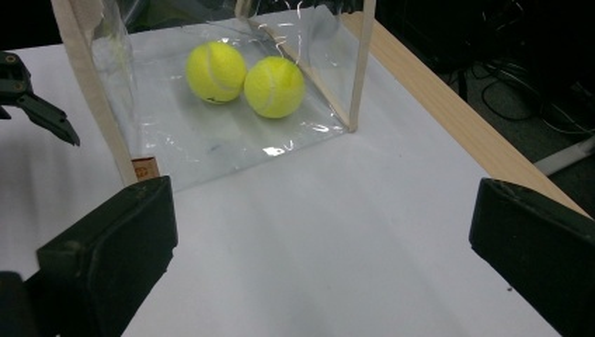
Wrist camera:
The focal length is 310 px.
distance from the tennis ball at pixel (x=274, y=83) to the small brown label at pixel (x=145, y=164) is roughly 6 inches
